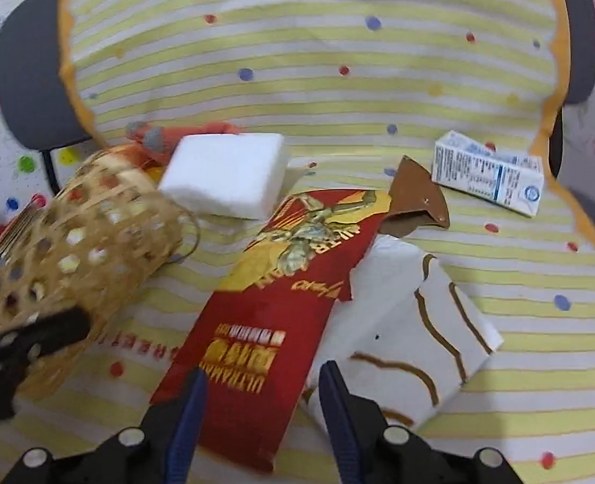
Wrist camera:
Looking at this photo, what's the depth of the point at (224, 255)? (in cm) Answer: Around 24.1 cm.
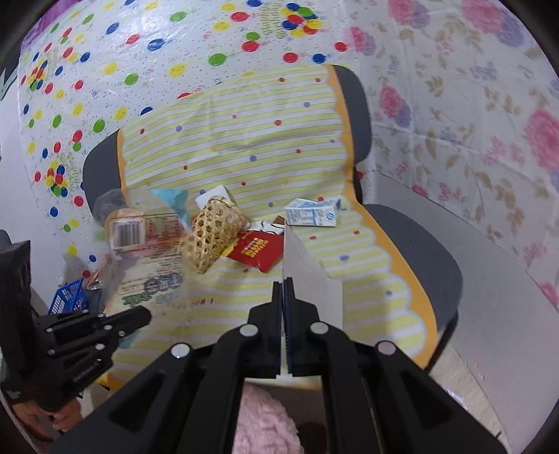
Looking at this photo, what's the depth of the point at (391, 195)? (in cm) Answer: Around 70.4 cm.
